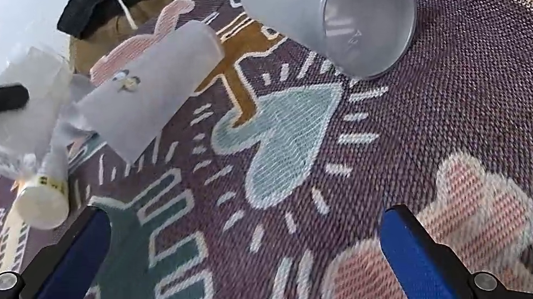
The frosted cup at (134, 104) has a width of 6.3 cm.
